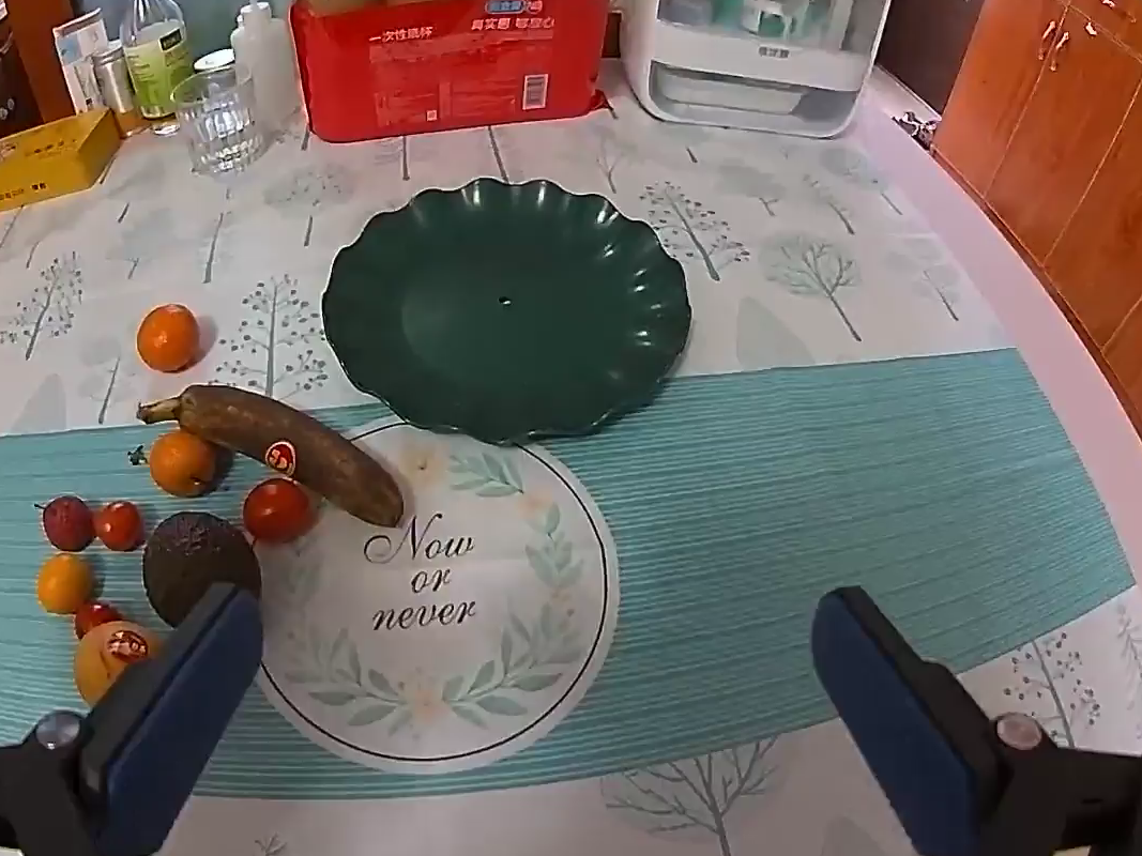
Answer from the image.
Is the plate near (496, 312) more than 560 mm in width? No
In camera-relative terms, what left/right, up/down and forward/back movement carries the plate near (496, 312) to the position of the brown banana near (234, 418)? 139 mm to the left, 68 mm down, 101 mm back
